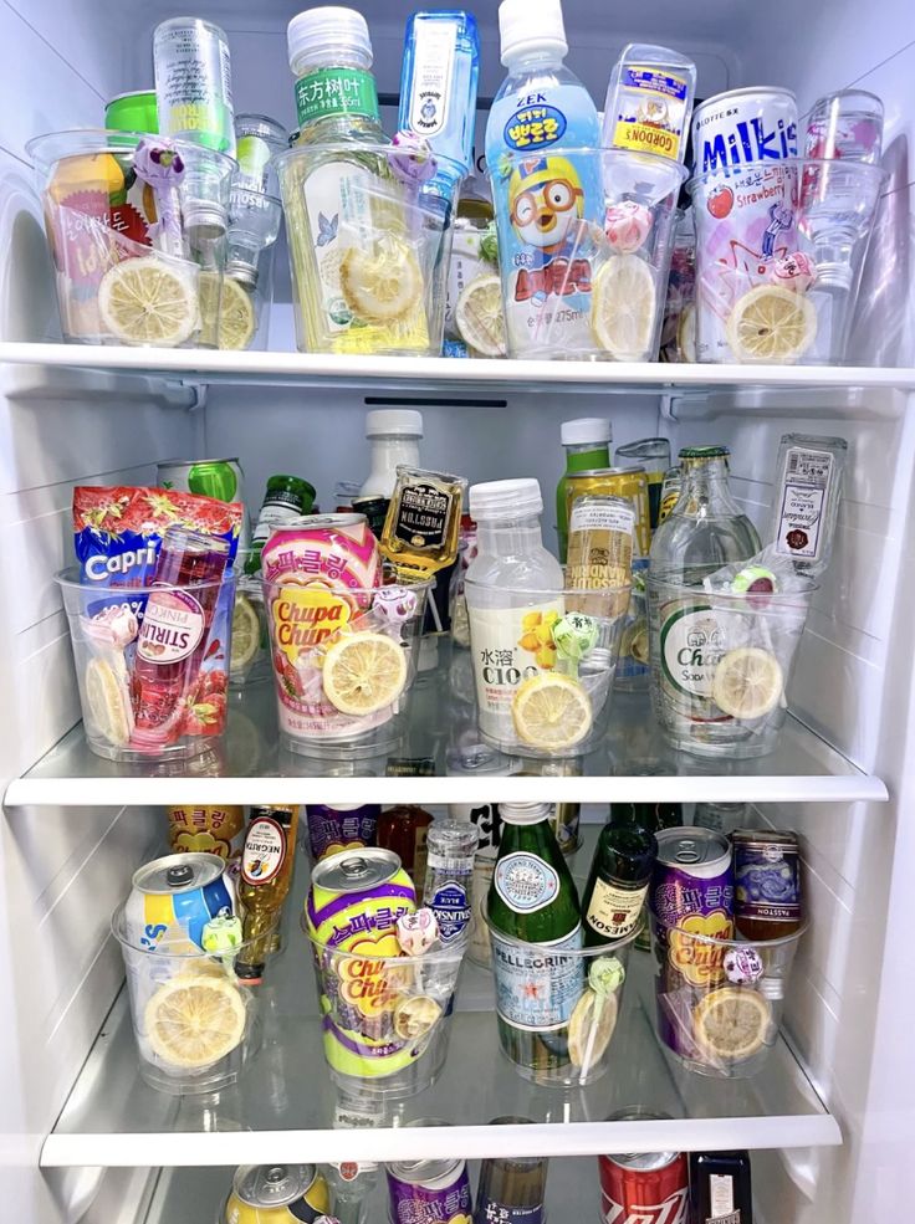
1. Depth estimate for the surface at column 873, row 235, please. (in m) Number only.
0.623
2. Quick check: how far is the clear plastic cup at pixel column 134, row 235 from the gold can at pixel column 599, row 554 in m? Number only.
0.282
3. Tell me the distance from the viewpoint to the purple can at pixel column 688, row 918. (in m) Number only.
0.686
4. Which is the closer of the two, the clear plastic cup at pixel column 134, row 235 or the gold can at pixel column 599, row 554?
clear plastic cup
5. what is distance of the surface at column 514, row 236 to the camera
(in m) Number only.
0.608
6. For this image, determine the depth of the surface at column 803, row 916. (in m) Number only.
0.710
